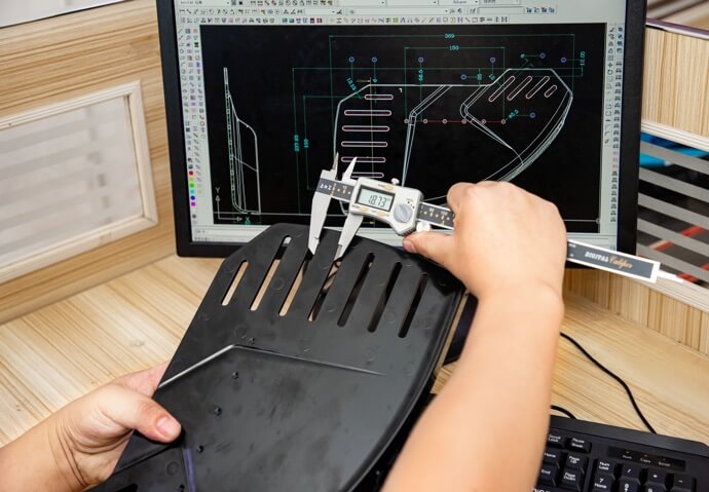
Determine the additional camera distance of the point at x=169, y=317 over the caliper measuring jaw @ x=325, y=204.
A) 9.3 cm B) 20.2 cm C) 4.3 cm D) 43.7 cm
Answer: B
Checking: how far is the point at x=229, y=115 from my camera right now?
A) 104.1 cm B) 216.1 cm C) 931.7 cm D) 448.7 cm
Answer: A
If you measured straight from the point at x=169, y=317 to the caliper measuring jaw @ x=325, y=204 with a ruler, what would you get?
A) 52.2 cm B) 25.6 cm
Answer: B
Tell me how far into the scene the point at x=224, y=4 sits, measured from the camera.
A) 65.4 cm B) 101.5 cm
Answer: B
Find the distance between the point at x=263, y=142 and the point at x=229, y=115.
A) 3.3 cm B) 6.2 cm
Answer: A
